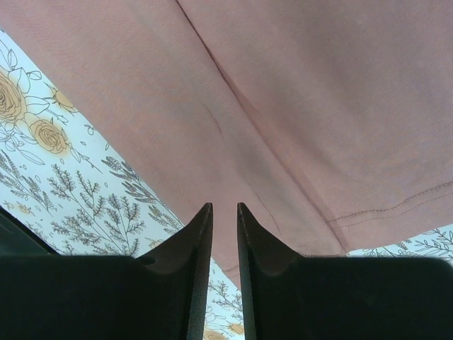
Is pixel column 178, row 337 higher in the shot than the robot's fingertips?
No.
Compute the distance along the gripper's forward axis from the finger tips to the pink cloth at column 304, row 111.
Looks like 4.4 cm.
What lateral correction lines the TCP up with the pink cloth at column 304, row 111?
It comes to 4.4 cm to the right.
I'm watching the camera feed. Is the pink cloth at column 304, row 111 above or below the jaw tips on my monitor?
In the camera image, the pink cloth at column 304, row 111 is above the jaw tips.
